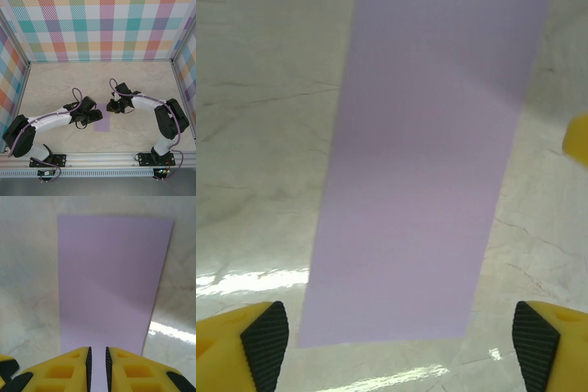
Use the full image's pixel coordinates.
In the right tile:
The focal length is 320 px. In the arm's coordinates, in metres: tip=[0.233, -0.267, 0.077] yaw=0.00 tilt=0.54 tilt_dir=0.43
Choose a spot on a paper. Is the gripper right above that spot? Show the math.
Paper: pixel (417, 180)
Where the gripper would land: (333, 246)
Offset right in the image ≈ 0.044 m
Offset up in the image ≈ 0.026 m
Image right, in the arm's axes = (cos(yaw), sin(yaw)) = (cos(0.00), sin(0.00)) = (1.000, 0.000)
Image up, in the arm's axes = (-sin(yaw), cos(yaw)) = (0.000, 1.000)
Move = offset right · image right + offset up · image up = 0.044 · (1.000, 0.000) + 0.026 · (0.000, 1.000) = (0.044, 0.026) m
Goal = tip + move = (0.233, -0.267) + (0.044, 0.026) = (0.277, -0.241) m
Distance to move = √(0.044² + 0.026²) = 0.051 m
Lined up (within 0.02 m)? 0.051 ≥ 0.02, so no
